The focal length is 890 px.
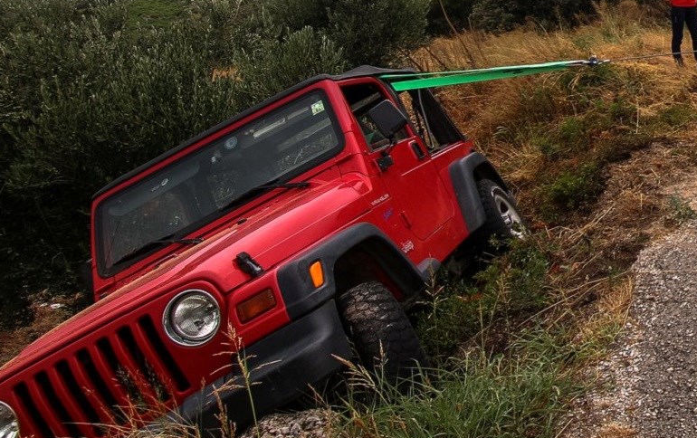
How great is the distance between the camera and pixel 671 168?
7327 mm

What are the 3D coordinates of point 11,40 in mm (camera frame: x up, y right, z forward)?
(1838, -3475, 9531)

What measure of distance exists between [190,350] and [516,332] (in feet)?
6.74

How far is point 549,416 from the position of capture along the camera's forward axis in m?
3.66

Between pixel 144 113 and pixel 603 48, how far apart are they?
6.41 meters

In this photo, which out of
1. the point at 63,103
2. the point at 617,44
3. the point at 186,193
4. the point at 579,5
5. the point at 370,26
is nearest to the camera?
the point at 186,193

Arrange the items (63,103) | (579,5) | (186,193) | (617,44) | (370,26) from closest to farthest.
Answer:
(186,193), (63,103), (617,44), (370,26), (579,5)

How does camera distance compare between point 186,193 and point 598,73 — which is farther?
point 598,73

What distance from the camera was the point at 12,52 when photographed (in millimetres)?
9038

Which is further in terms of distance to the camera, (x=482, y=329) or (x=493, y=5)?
(x=493, y=5)

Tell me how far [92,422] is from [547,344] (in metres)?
2.16

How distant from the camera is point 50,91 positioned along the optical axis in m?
8.82

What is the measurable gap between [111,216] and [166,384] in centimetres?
211

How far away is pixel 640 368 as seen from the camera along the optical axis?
402 centimetres

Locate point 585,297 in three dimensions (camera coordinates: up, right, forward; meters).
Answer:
(-0.46, 1.40, 5.18)

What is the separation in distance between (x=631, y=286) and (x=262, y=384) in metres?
2.41

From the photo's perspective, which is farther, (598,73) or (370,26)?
(370,26)

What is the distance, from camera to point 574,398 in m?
3.86

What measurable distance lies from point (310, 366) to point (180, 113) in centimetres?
602

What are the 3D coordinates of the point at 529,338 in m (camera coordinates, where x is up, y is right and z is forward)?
(-0.64, 0.97, 4.68)

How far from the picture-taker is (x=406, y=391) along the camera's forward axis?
394 centimetres

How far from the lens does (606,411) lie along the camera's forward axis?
3.70 metres

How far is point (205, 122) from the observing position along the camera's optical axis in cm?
943
